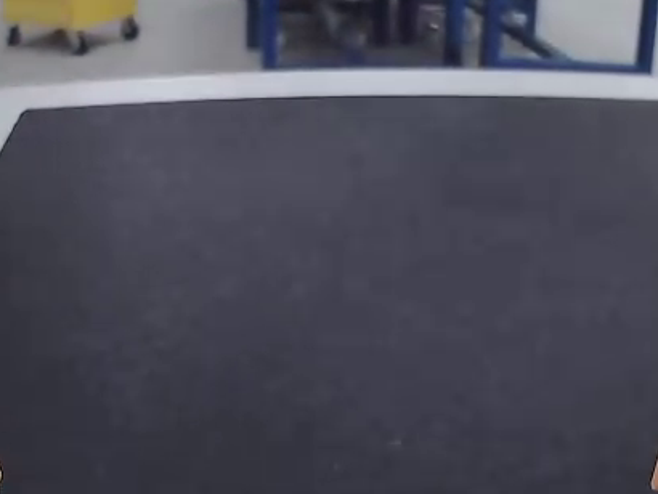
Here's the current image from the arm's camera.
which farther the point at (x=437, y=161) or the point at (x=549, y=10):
the point at (x=549, y=10)
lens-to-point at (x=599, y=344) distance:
0.520 m
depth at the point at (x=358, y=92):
1.008 m
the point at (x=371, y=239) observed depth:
0.643 m
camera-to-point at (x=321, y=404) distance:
0.461 m
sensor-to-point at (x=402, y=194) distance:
0.723 m
